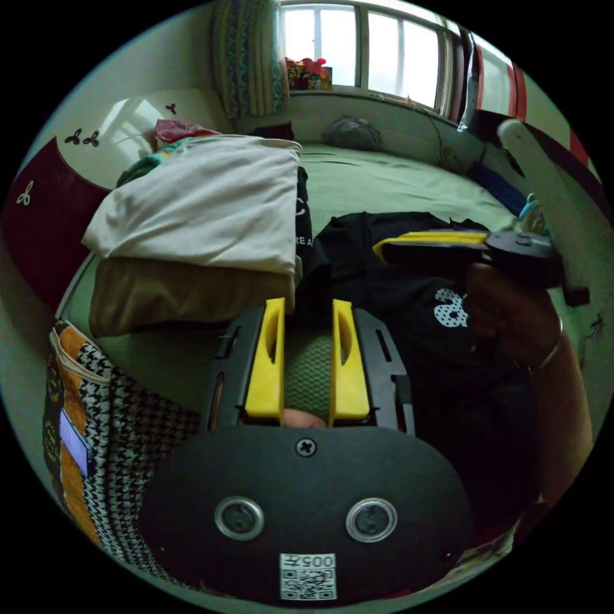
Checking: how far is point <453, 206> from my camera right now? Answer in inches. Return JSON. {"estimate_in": 20.9}
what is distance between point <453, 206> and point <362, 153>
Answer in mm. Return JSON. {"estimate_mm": 862}
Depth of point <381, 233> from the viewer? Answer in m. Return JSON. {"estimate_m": 0.392}
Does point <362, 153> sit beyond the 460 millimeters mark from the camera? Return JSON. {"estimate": true}
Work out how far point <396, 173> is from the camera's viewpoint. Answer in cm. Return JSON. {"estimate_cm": 75.0}
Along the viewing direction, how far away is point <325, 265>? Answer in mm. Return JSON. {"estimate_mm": 255}
